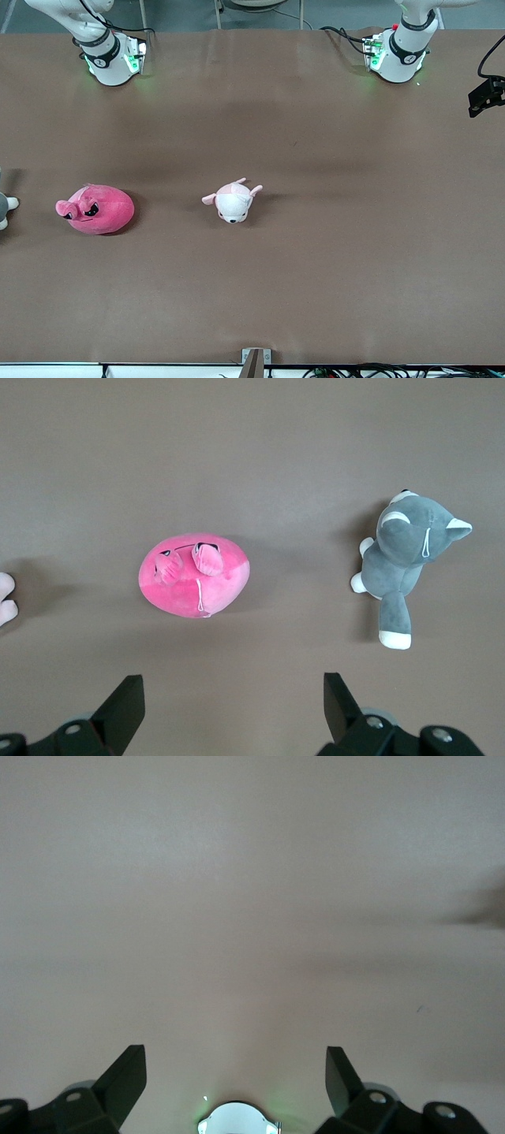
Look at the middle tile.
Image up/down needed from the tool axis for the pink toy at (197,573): Up
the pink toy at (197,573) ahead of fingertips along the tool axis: 29 centimeters
